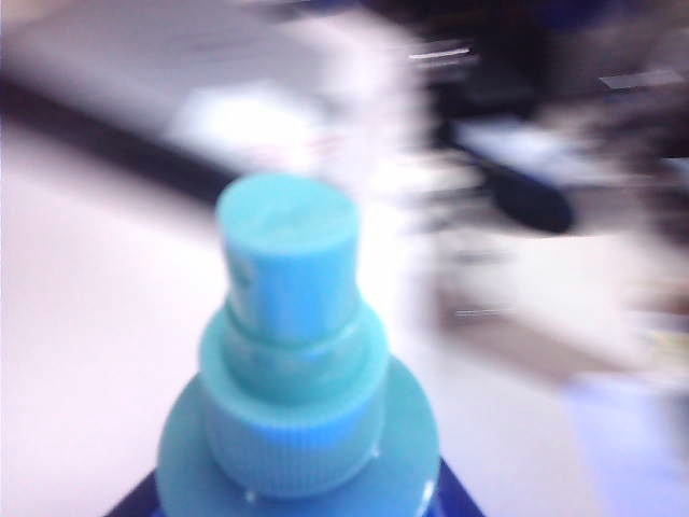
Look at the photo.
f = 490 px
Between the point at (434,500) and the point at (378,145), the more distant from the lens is the point at (378,145).
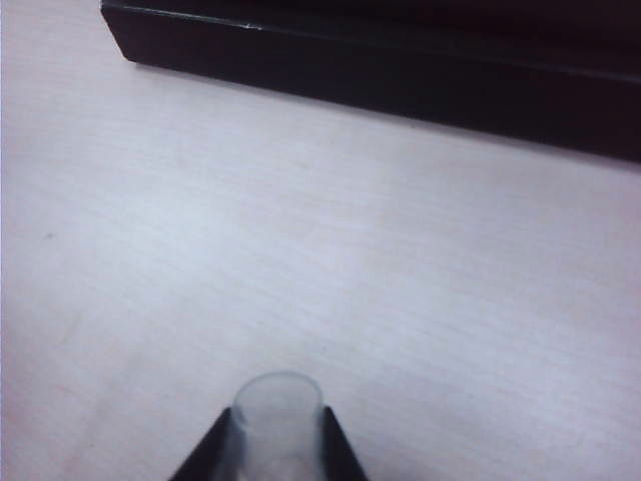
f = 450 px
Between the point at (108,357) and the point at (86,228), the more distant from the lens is the point at (86,228).
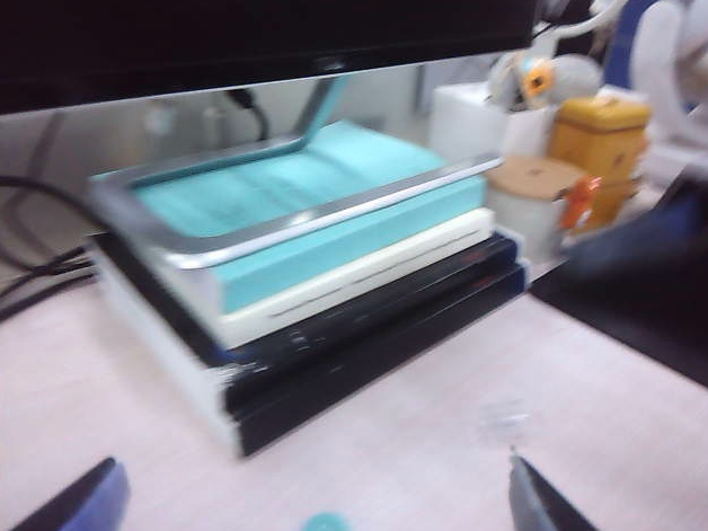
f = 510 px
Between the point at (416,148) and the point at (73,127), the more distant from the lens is the point at (416,148).
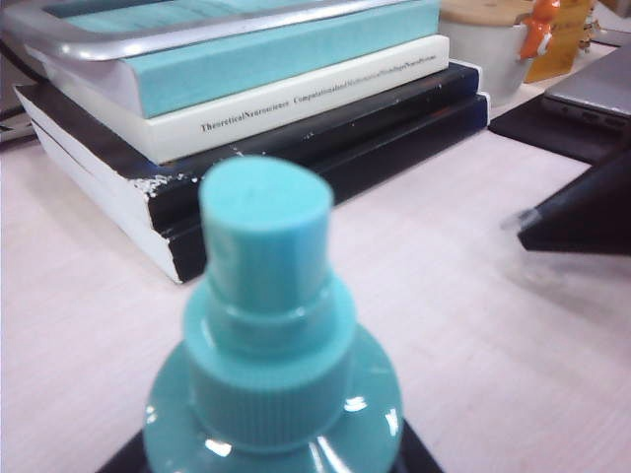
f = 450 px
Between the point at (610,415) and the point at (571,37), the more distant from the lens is the point at (571,37).
